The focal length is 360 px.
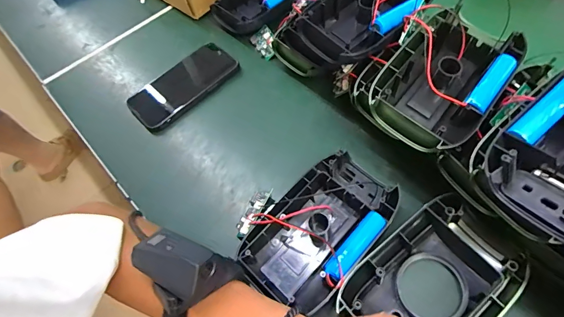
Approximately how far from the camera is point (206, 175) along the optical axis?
418mm

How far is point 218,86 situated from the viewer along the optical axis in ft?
1.589

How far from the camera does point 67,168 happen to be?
1395mm

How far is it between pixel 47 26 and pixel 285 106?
0.489 m

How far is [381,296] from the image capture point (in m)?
0.320

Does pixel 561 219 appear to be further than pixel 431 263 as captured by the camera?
No

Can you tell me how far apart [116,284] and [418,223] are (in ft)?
0.891

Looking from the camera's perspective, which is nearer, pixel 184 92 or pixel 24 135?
pixel 184 92

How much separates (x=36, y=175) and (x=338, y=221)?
136.3 centimetres

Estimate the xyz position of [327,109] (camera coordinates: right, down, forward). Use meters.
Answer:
(0.059, -0.064, 0.448)

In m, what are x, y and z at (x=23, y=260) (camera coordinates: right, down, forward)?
(-0.197, 0.076, 0.296)

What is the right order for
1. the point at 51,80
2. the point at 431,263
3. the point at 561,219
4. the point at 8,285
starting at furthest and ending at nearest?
the point at 51,80, the point at 431,263, the point at 8,285, the point at 561,219

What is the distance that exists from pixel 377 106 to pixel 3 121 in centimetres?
121.6

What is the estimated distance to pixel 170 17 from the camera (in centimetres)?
56.9

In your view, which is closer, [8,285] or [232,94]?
[8,285]

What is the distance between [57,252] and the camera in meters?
0.305

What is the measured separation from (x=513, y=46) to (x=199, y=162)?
35.3cm

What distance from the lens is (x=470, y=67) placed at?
339mm

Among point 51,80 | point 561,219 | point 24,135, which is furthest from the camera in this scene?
point 24,135

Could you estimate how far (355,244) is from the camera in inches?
12.42

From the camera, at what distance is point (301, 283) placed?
33.9cm

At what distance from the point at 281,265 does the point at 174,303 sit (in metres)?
0.110

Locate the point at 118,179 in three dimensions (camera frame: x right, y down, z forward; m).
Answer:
(-0.189, 0.022, 0.434)
